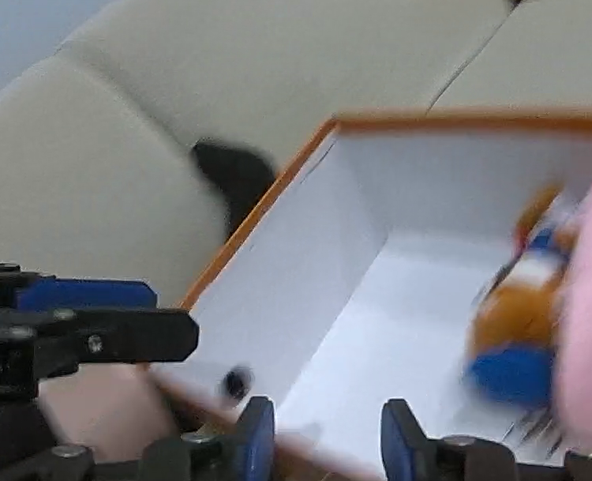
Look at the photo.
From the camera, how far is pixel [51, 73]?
Looks like 20.4 inches.
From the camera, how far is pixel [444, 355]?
Looks like 14.1 inches.
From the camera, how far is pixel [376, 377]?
Looks like 14.8 inches.
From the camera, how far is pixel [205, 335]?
Looks like 13.9 inches.
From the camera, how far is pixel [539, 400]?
Looks like 10.6 inches.
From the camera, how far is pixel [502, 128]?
Looks like 12.5 inches.
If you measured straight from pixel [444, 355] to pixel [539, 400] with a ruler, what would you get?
The distance is about 3.7 inches.
